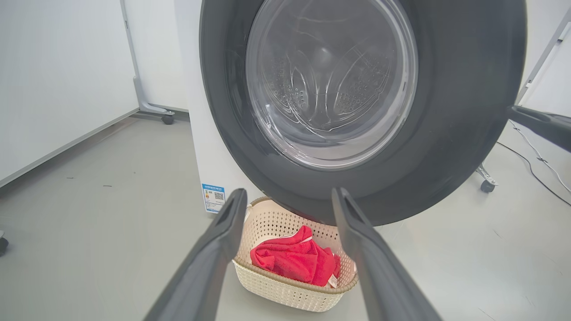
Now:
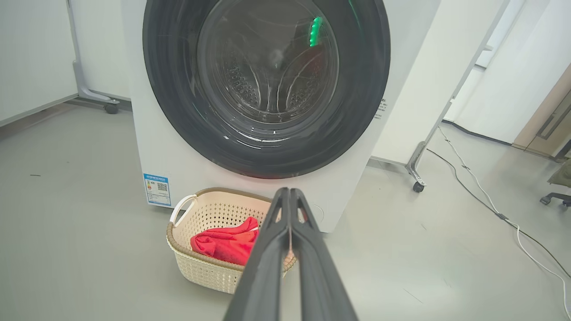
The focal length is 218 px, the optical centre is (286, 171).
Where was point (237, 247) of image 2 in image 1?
[294, 259]
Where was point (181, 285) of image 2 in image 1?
[241, 294]
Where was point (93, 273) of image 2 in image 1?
[164, 281]
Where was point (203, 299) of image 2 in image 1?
[262, 308]
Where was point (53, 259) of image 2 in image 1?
[129, 267]
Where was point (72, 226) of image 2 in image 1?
[143, 235]
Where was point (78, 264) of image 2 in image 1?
[150, 271]
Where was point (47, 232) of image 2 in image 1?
[123, 241]
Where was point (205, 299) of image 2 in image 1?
[264, 309]
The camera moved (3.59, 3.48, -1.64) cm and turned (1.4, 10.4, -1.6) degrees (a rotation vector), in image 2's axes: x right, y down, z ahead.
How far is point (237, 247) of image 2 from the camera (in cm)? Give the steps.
In image 1: (294, 259)
Lens distortion: small
Corrected for the turn = (294, 259) rotated by (-1.4, -10.4, 1.6) degrees = (251, 266)
Shift in y = 266 − 247 = 19 px
Pixels from centre = 266 − 171 = 95 px
Depth = (focal length × move down − pixels from centre × move ahead) ÷ shift = (218 × 3.48 − 95 × (-1.64)) ÷ 19 = (758.64 − (-155.8)) ÷ 19 = 914.44 ÷ 19 = 48.1 cm
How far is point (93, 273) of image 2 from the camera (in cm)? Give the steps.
In image 1: (164, 281)
Lens distortion: too large to triangulate
Estimated depth ≈ 41.9 cm
